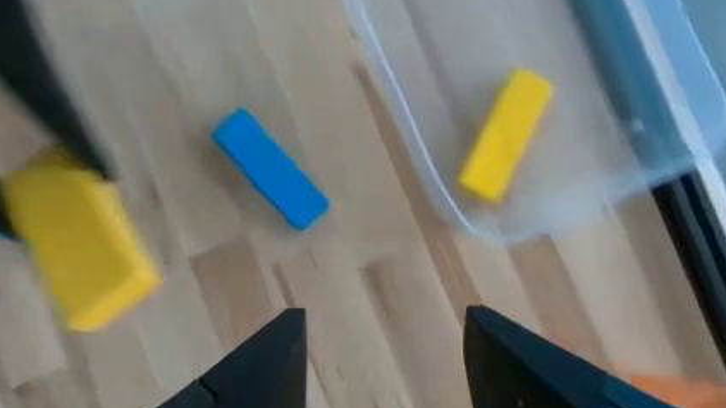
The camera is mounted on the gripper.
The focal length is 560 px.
Teleop here, how wide is the yellow bar located at (x=503, y=143) so I can set the jaws?
1) 0.027 m
2) 0.013 m
3) 0.056 m
4) 0.117 m
Answer: 1
